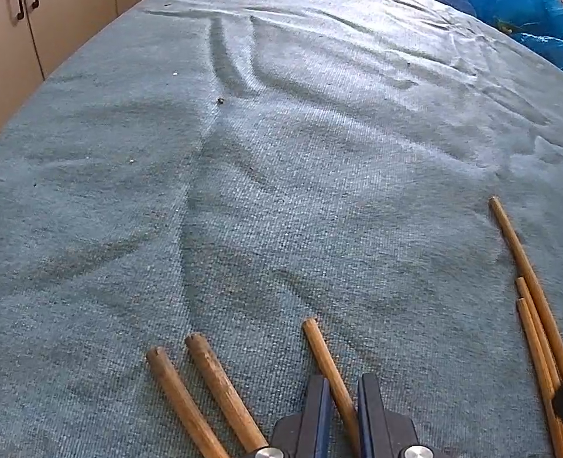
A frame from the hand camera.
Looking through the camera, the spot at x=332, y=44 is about twenty-four centimetres away.
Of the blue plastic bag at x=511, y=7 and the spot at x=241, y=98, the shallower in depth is the spot at x=241, y=98.
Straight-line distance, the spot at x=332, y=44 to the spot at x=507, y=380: twenty-five centimetres.
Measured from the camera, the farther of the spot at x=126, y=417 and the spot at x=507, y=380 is the spot at x=507, y=380.
